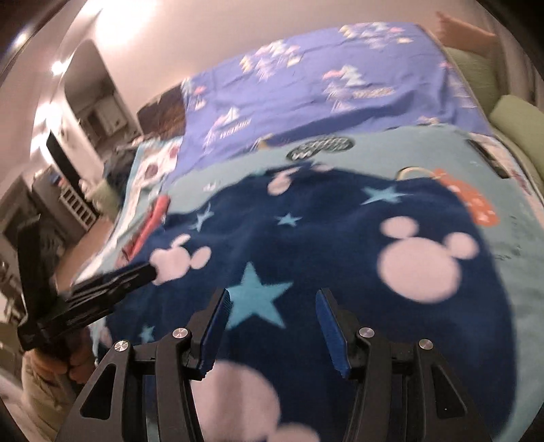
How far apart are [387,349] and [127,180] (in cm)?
131.1

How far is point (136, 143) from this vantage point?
3.310 feet

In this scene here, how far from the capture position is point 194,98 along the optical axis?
97.7 cm

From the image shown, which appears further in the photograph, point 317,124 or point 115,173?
point 115,173

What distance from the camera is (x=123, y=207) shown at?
0.929 meters

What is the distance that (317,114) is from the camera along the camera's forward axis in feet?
2.048

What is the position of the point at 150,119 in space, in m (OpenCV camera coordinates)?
(-0.834, -0.809, 1.069)

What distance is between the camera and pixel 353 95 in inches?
23.72

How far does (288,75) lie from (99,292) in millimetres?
1034

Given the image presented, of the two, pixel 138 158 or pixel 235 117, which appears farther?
pixel 138 158

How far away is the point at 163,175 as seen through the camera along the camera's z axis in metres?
0.941

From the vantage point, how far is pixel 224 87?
0.909 m

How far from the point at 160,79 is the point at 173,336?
5.671ft

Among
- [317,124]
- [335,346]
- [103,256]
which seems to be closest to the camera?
[335,346]

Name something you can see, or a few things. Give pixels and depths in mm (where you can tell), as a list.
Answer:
- violet-blue sheet [323, 78]: 665 mm
- fleece garment [306, 238]
- dark oval emblem [321, 147]: 406 mm

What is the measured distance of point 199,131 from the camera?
95.5 centimetres

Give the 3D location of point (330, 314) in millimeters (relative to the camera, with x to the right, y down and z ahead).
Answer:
(25, 33, 85)

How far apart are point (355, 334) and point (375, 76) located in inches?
37.43
